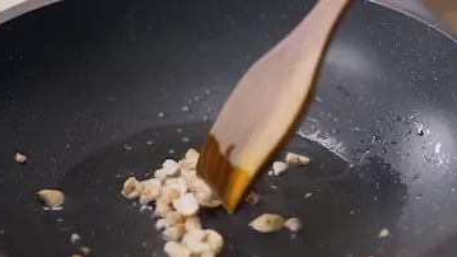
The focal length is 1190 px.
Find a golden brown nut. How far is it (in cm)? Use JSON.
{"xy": [267, 223], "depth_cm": 61.7}
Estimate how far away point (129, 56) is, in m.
0.72
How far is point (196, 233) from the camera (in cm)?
61.0
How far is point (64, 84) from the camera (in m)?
0.70
